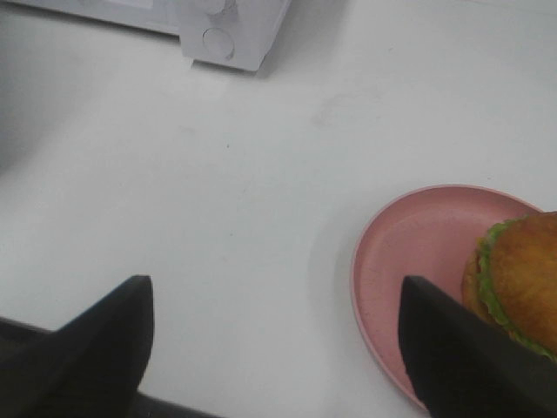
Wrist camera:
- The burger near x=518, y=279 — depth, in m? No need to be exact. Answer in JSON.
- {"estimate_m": 0.27}
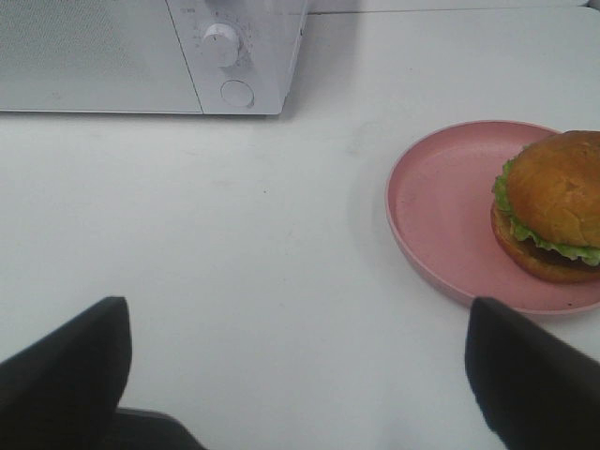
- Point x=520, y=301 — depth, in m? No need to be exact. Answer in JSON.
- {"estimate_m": 0.36}
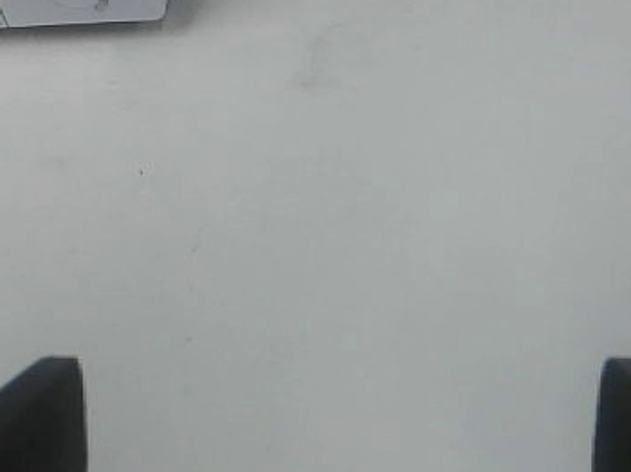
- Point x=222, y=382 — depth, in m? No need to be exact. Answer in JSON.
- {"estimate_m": 0.39}
